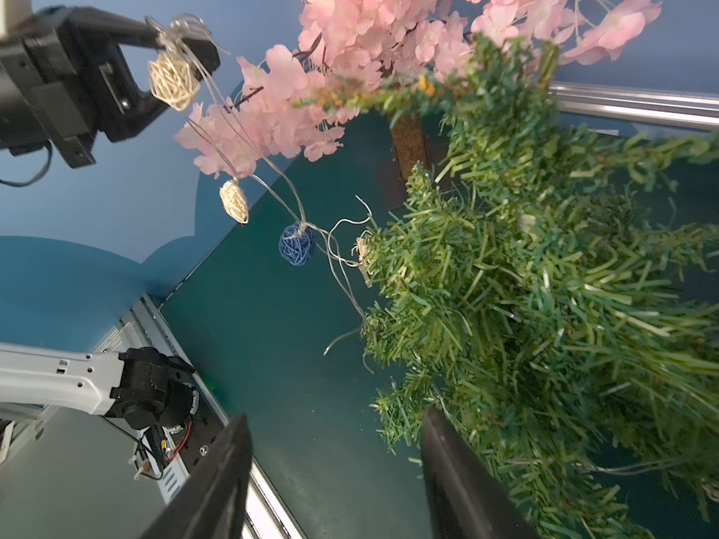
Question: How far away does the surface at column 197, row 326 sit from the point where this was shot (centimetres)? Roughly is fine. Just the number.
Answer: 64

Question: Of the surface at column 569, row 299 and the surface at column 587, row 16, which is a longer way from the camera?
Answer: surface at column 587, row 16

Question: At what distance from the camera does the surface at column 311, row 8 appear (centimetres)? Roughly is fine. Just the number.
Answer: 35

